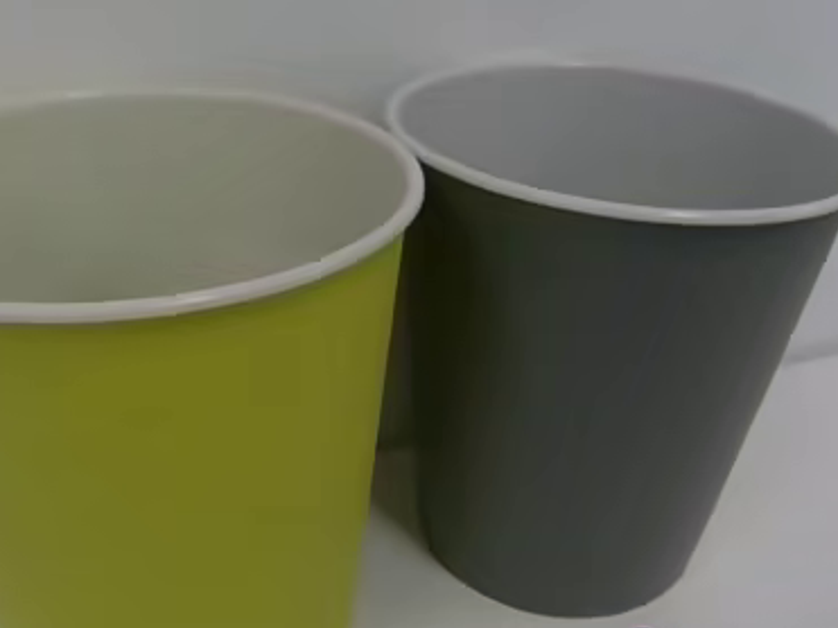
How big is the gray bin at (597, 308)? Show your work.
Real size ~ 27.3 cm
Edge pixels: (623, 73), (663, 591)
Size in the image = sqrt((663 - 623)**2 + (591 - 73)**2) = 520 px
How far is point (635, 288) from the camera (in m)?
0.325
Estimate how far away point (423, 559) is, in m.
0.488
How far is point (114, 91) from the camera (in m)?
0.386
